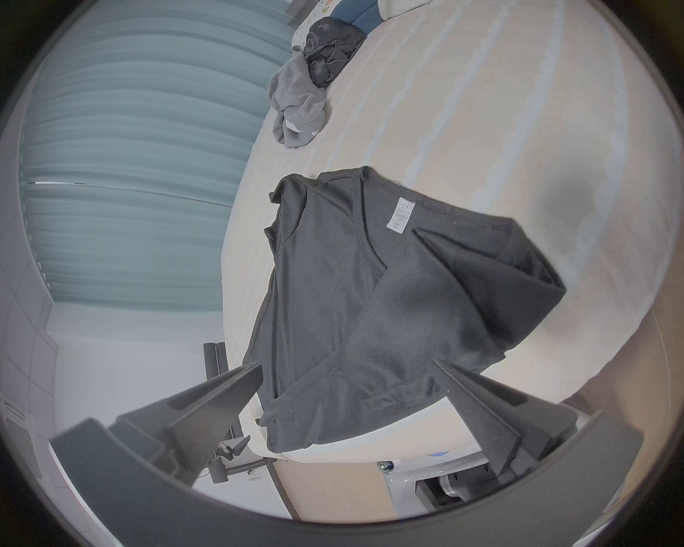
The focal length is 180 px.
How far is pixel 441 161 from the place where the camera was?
137 millimetres

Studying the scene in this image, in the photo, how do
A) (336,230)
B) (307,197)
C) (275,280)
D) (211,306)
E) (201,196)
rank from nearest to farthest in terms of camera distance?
(336,230) < (307,197) < (275,280) < (201,196) < (211,306)

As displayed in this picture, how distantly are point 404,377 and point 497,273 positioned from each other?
0.106 m

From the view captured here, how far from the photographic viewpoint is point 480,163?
0.112 m

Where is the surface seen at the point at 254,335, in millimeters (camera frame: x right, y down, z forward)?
(-241, 170, 463)

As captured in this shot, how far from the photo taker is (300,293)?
28.9 centimetres

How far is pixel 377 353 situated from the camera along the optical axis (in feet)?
0.531

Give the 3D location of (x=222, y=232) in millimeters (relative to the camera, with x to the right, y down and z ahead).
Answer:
(-1164, -406, 1585)

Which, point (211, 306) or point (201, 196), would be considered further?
point (211, 306)

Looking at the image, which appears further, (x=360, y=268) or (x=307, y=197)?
(x=307, y=197)

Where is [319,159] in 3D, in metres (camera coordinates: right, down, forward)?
(-0.041, -0.202, 0.292)

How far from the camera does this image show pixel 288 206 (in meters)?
0.314

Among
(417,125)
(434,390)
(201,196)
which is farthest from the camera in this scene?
(201,196)

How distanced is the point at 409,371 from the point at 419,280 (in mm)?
75

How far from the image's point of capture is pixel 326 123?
290 mm

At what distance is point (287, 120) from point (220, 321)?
2771 mm

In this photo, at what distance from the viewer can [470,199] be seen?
0.120 metres

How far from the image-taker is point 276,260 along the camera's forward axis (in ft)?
1.152

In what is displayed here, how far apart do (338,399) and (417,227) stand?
21.0 centimetres

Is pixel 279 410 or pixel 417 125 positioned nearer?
pixel 417 125

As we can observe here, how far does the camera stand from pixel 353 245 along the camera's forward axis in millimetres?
211

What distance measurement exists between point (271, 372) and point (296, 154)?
48.4cm

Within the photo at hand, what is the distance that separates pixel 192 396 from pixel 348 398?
180mm
